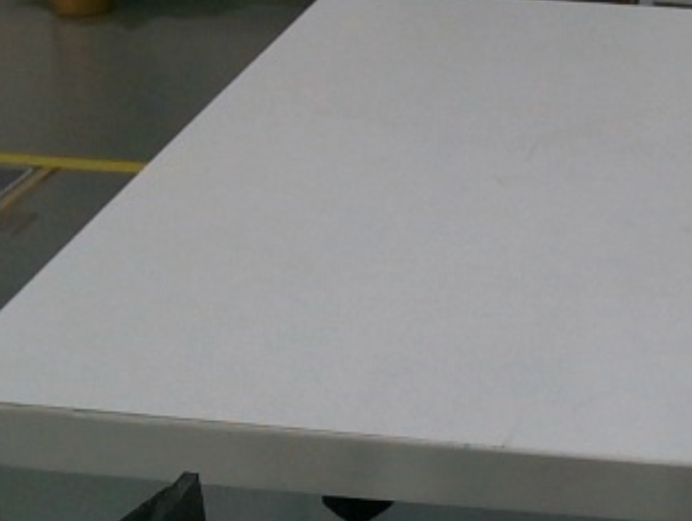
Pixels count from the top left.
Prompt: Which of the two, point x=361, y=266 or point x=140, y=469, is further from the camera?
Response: point x=361, y=266

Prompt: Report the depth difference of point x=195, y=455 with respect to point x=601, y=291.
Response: approximately -6.0 cm

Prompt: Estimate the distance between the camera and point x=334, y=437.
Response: approximately 28.7 cm

